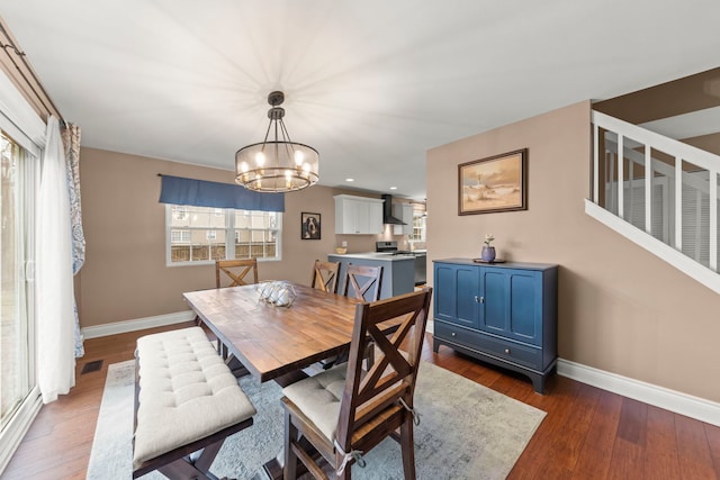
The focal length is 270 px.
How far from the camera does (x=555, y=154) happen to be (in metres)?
2.51

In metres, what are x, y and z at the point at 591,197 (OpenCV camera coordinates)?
(2.00, -0.37, 2.34)

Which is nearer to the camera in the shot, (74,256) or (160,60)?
(160,60)

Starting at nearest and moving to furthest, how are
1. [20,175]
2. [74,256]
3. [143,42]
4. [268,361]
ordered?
[268,361] → [143,42] → [20,175] → [74,256]

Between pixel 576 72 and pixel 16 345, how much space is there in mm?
4452

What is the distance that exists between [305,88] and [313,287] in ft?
6.19

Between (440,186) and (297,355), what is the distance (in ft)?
9.31

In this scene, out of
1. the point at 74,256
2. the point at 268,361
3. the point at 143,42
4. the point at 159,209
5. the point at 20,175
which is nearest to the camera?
the point at 268,361

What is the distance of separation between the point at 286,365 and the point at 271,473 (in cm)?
74

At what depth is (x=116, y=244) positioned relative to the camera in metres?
3.53

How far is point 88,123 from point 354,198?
413 centimetres

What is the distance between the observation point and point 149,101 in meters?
2.26

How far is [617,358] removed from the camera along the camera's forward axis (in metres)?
2.22

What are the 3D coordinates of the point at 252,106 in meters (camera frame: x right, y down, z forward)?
(-0.93, -1.16, 2.35)

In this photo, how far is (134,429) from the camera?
1117 mm

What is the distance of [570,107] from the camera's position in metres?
2.39

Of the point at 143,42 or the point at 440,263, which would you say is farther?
the point at 440,263

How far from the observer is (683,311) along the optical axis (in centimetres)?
197

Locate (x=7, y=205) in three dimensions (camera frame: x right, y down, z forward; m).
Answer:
(-2.36, -0.23, 1.81)

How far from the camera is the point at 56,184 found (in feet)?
6.81

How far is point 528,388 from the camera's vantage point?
226 centimetres

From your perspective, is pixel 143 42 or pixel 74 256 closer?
pixel 143 42

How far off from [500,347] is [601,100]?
7.55 feet
